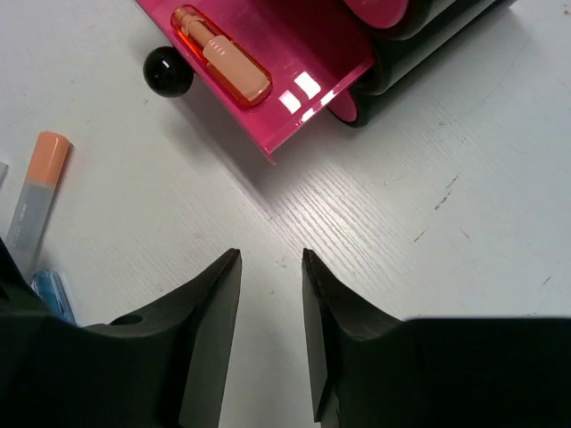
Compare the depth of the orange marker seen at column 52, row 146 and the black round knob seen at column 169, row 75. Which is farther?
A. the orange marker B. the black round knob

A. the orange marker

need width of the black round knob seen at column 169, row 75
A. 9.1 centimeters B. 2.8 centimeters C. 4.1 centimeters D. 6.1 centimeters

B. 2.8 centimeters

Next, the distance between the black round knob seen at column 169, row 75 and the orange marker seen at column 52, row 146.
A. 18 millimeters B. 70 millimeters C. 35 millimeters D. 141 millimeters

D. 141 millimeters

